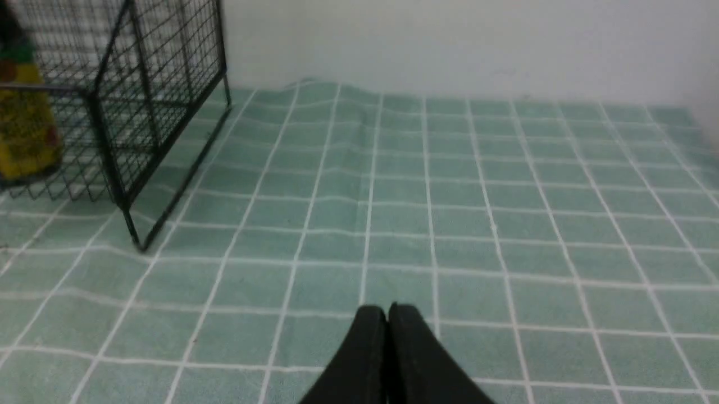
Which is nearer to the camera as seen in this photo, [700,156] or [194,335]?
[194,335]

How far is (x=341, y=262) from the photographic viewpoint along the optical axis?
35.1cm

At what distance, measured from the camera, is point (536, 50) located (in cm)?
53.4

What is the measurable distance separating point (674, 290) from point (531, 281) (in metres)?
0.096

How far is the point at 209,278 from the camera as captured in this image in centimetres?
33.5

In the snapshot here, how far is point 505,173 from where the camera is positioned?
452mm

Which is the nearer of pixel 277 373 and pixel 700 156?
pixel 277 373

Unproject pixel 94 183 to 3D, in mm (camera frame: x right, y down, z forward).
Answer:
(-223, -22, 413)

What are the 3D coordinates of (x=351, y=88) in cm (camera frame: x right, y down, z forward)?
(-2.1, -13.6, 56.5)

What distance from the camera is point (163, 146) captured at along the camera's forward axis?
1.258ft

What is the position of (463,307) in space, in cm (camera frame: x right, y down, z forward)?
(5.9, 6.1, 32.4)

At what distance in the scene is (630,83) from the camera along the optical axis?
55.1 cm

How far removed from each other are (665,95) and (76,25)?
62.5cm

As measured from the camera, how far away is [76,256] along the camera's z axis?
0.346 metres

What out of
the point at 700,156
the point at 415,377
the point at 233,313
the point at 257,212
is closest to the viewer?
the point at 415,377

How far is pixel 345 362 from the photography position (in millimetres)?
89

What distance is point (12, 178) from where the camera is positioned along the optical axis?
14.03 inches

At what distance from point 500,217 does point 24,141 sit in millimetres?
345

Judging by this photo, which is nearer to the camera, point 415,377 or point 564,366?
point 415,377

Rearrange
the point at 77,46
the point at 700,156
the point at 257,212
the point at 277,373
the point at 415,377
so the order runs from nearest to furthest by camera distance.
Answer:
1. the point at 415,377
2. the point at 277,373
3. the point at 257,212
4. the point at 700,156
5. the point at 77,46

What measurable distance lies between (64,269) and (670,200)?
46.3cm

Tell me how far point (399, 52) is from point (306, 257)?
286 millimetres

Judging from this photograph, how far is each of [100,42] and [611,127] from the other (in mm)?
537
